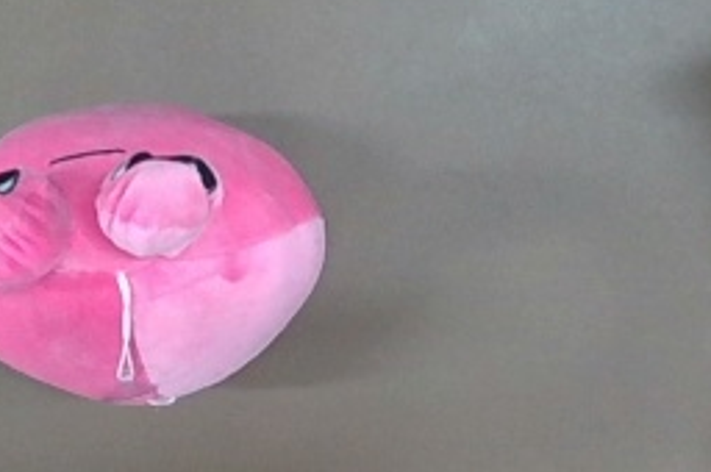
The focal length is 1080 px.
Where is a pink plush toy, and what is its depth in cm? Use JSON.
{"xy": [123, 251], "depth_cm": 46.3}
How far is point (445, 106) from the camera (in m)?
0.594
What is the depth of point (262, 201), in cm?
49.9
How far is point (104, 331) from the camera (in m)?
0.488
